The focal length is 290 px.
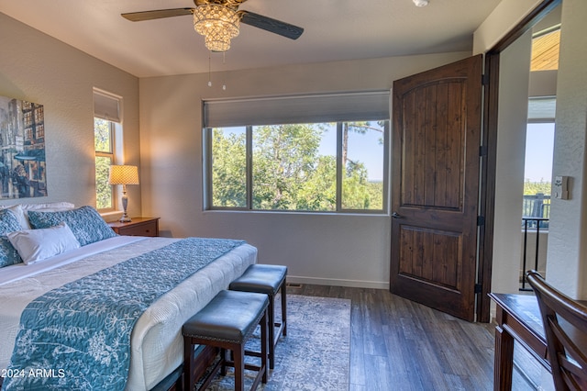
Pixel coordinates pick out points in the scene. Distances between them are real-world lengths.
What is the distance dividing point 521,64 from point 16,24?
4.49 meters

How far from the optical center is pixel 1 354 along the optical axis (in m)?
1.43

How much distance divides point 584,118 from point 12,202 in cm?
409

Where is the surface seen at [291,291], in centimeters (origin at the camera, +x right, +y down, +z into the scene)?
(-3, 114, 348)

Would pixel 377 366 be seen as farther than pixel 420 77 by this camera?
No

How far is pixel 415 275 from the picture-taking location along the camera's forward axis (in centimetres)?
315

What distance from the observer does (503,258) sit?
2.70 m

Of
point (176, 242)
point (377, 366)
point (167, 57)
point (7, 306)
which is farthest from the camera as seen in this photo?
point (167, 57)

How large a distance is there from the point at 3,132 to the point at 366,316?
3.63 meters

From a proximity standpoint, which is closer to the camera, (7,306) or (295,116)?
(7,306)

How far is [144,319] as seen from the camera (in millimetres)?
1331

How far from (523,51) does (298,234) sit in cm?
288

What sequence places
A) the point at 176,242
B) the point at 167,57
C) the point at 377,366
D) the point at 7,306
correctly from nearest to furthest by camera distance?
the point at 7,306 → the point at 377,366 → the point at 176,242 → the point at 167,57

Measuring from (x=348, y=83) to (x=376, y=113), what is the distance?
19.0 inches

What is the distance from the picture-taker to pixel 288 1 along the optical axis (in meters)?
2.29

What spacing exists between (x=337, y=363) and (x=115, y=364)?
4.73 ft

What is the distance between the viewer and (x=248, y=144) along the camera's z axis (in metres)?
3.89

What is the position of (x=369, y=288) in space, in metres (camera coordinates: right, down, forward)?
(0.92, 1.13, 3.55)

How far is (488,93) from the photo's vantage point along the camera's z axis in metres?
2.61

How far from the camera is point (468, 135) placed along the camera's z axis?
2674mm

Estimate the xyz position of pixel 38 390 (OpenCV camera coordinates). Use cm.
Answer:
(-119, 91, 137)

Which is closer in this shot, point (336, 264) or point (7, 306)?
point (7, 306)

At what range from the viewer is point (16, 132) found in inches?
102
